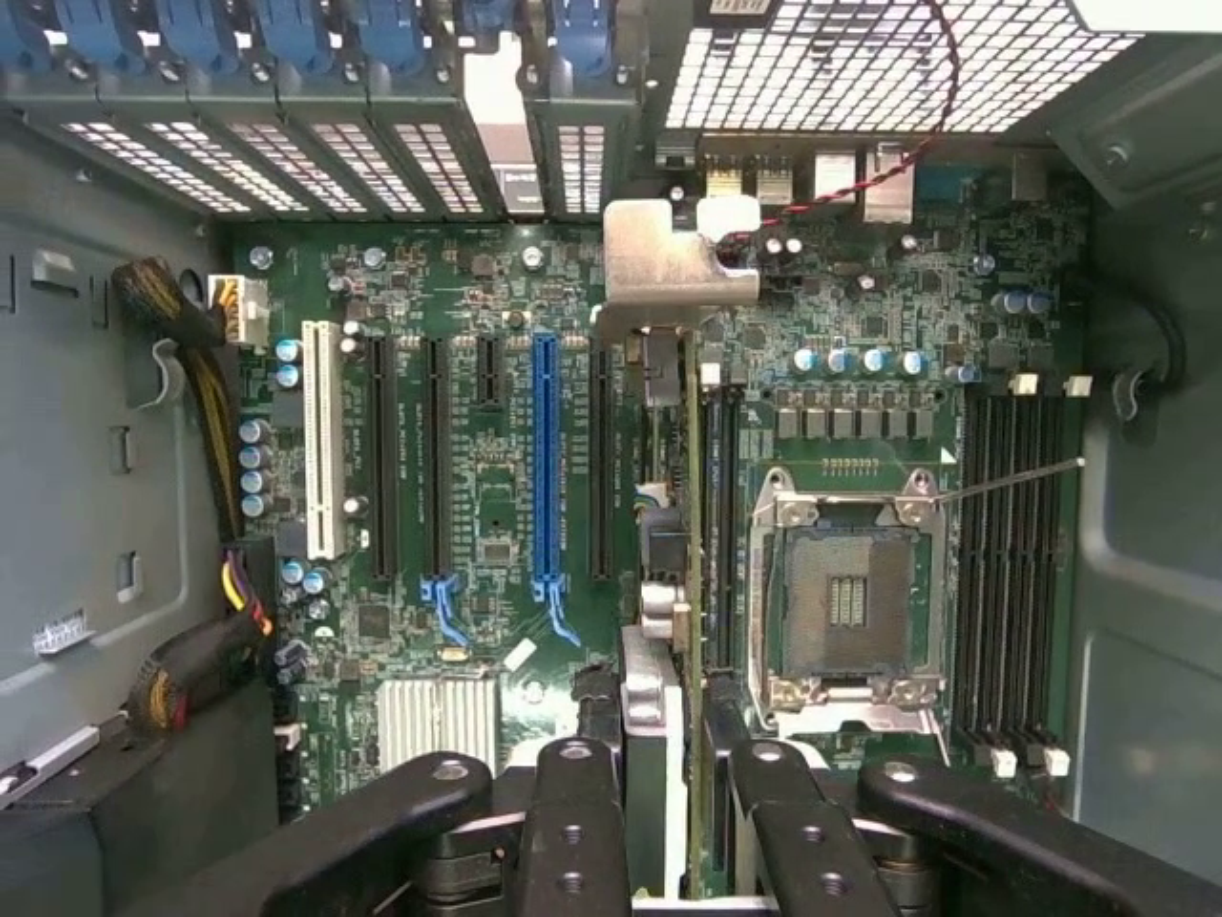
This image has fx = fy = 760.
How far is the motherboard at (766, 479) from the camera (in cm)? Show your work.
Actual span ≈ 31.1 cm
Endpoints: (247, 518), (1064, 458)
Span in the image = sqrt((1064 - 247)^2 + (518 - 458)^2) = 819 px
Depth = focal length * actual span / span in the image = 760 * 31.1 / 819 = 28.9 cm
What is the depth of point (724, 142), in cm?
25.1
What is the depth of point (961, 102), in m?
0.219
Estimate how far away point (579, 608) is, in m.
0.287
